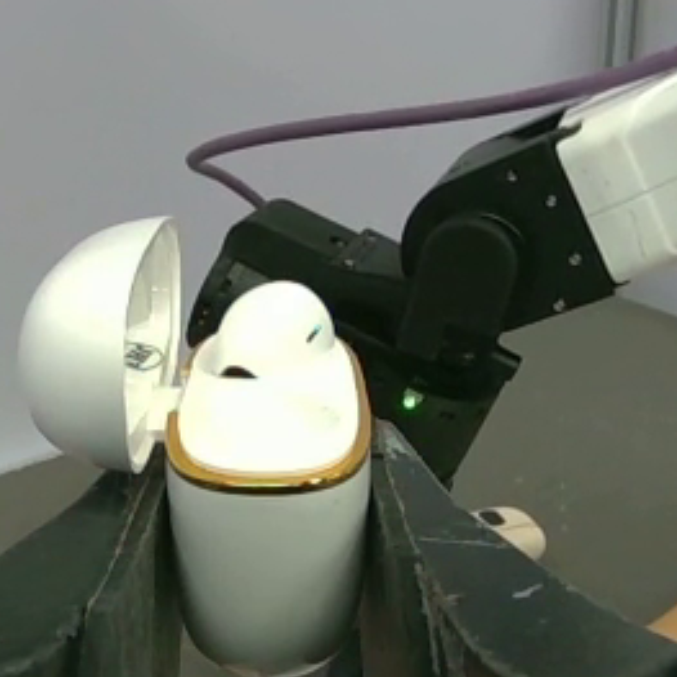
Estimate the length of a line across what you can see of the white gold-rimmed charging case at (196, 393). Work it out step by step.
Real size ~ 5.2 cm
Edge pixels: (85, 239), (354, 610)
Size in pixels = sqrt((354 - 85)**2 + (610 - 239)**2) = 458 px
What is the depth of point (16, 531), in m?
0.66
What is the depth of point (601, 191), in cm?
32.3
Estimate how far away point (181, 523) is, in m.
0.11
